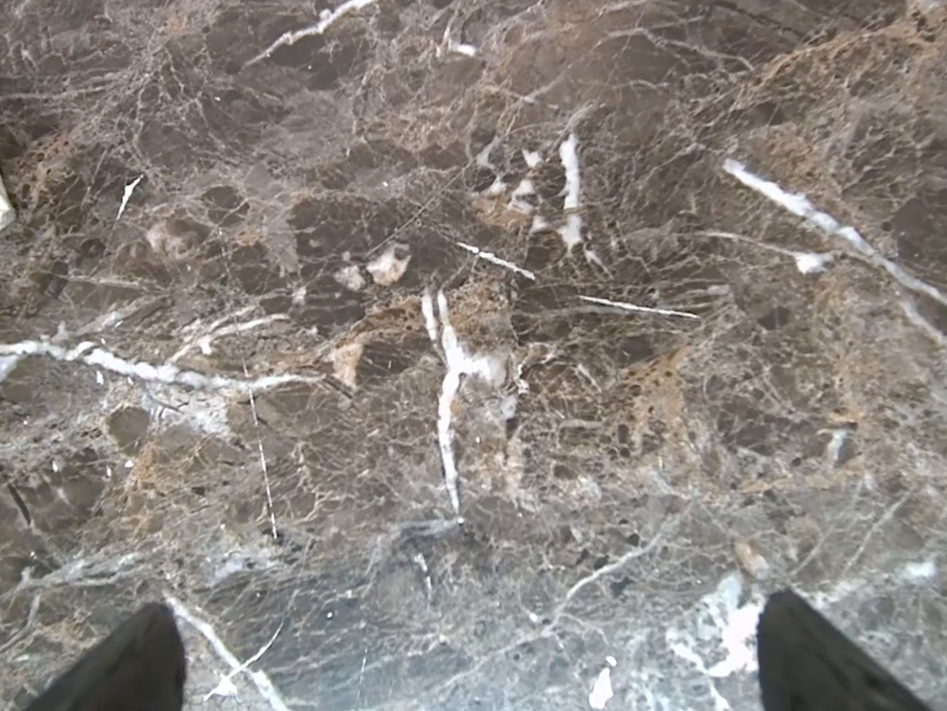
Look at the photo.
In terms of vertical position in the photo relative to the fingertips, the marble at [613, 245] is further up.
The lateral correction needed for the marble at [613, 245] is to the right.
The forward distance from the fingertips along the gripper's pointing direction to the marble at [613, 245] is 13.1 cm.
